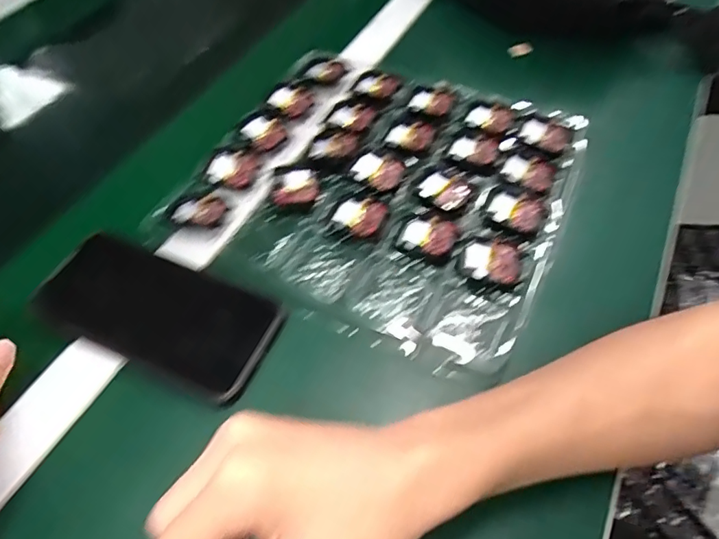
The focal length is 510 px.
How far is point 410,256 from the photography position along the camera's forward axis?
372 millimetres

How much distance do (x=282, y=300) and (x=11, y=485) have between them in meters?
0.183

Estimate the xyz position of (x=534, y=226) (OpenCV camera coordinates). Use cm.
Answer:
(13.0, -3.2, 38.1)

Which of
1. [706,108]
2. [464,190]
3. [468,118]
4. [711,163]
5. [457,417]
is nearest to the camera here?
[457,417]

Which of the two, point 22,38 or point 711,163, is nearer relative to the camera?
point 711,163

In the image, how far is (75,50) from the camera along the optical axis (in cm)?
79.7

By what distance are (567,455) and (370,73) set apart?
0.376 metres

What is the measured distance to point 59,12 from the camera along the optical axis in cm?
73.5

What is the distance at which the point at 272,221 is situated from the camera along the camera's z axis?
0.396 m

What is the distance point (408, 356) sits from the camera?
0.325 m

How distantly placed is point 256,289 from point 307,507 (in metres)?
0.172

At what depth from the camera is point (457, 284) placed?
1.172 ft

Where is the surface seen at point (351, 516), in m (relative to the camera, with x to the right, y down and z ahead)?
(-0.003, 0.106, 0.221)

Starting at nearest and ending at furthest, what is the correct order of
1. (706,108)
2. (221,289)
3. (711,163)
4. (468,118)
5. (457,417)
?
(457,417) → (221,289) → (468,118) → (706,108) → (711,163)

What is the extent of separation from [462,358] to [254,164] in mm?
231

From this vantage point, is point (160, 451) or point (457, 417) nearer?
point (457, 417)

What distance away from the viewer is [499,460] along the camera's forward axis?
0.244m

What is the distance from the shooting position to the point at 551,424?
0.254 metres

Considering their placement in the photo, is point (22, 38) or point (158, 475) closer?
point (158, 475)

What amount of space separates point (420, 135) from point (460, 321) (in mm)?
172

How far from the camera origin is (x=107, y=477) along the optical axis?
0.995 feet

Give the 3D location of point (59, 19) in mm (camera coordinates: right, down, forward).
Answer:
(-433, -360, 740)

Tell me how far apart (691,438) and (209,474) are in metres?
0.244
